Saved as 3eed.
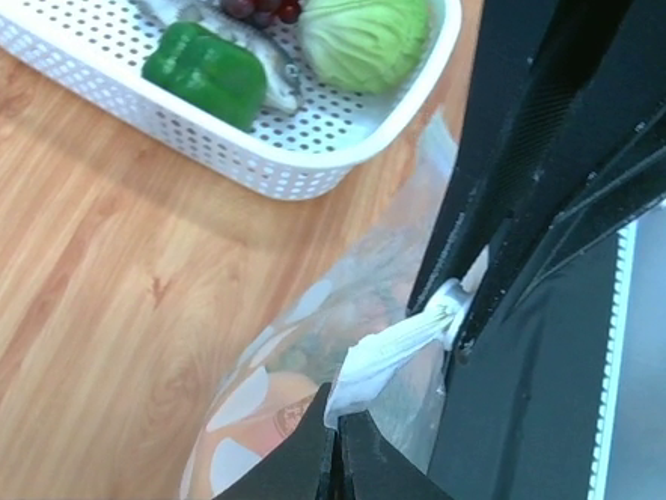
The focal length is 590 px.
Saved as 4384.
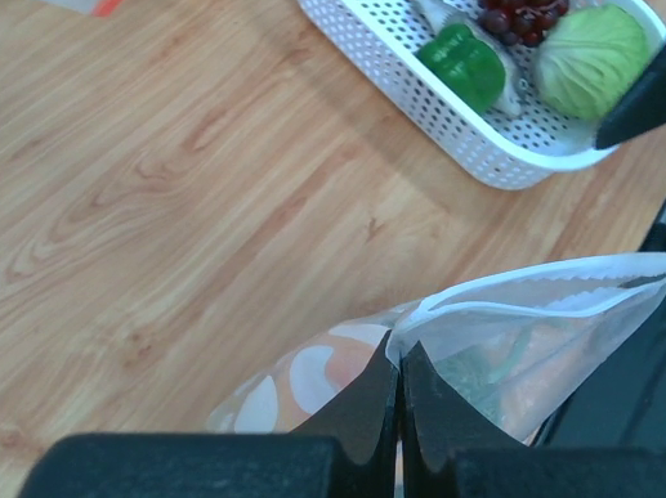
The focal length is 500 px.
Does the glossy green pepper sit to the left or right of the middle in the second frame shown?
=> right
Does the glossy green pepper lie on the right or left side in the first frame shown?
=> left
